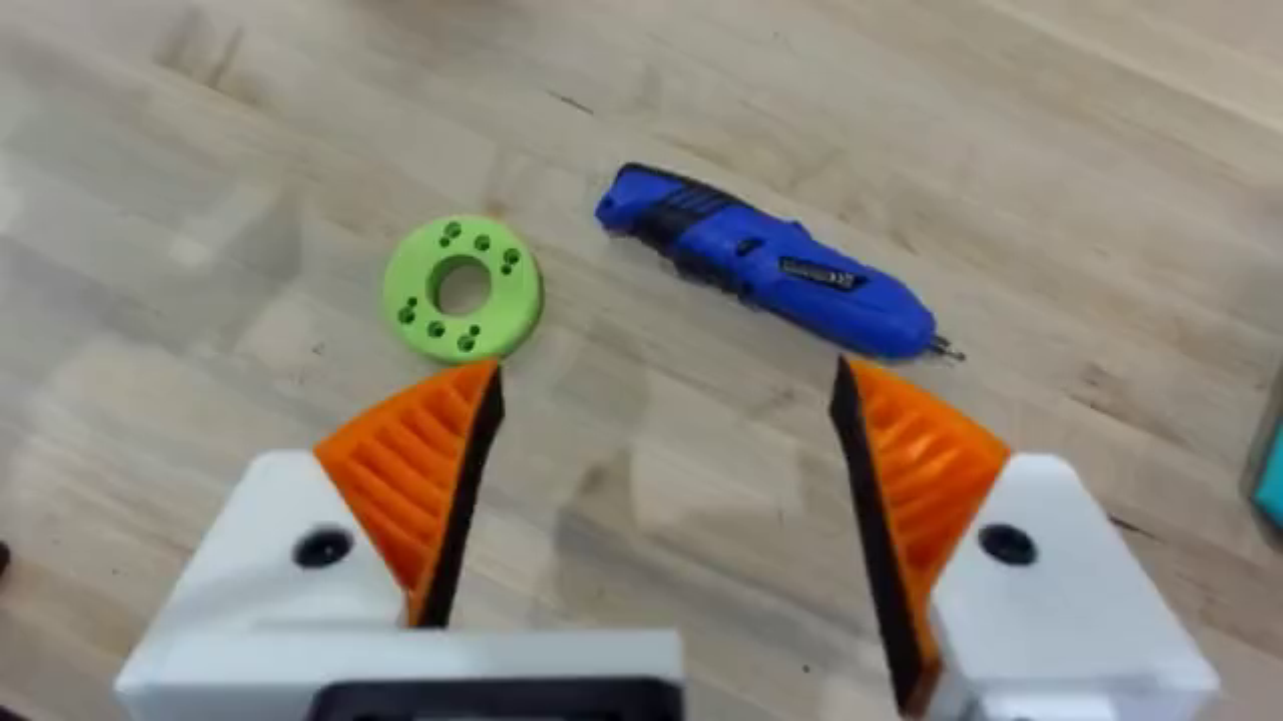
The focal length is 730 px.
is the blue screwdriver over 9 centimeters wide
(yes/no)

no

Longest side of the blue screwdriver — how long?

It comes to about 21.2 centimeters.

